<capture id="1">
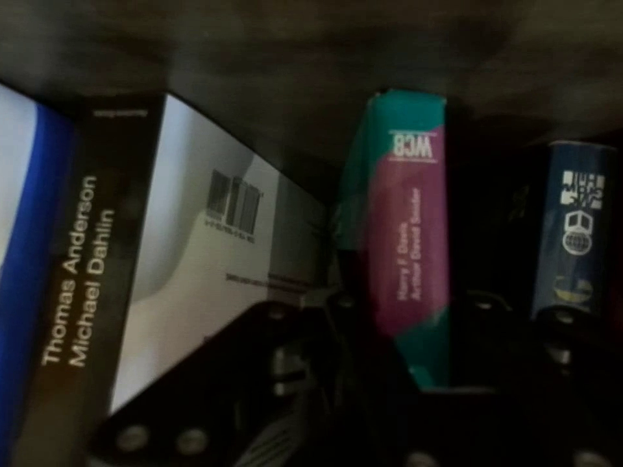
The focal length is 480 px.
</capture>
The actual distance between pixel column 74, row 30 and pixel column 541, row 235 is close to 5.9 in.
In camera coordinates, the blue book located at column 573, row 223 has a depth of 6.1 in.
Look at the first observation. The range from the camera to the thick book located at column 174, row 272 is 6.2 in.
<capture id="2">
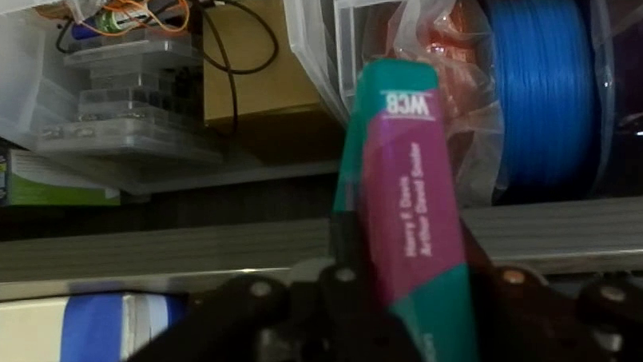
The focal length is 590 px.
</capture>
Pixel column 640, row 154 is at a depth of 16.8 in.
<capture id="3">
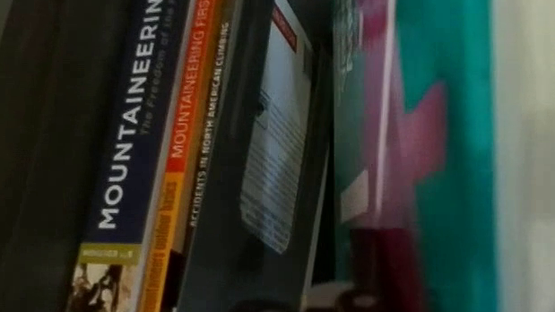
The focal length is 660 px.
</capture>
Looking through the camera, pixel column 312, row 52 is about 17.6 in away.
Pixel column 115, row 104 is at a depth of 13.5 in.
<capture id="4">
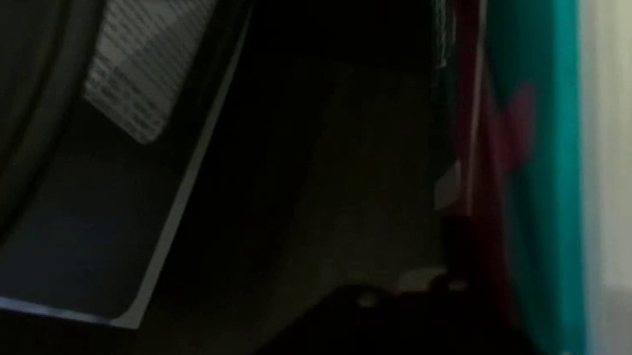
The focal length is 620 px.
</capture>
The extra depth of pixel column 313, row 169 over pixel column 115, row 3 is 3.2 in.
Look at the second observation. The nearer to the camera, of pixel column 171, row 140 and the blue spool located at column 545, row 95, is the blue spool located at column 545, row 95.
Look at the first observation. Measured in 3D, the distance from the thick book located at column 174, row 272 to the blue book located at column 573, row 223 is 5.2 in.
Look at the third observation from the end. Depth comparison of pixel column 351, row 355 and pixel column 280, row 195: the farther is pixel column 280, row 195.
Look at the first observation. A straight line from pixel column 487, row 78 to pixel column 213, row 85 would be 3.1 in long.
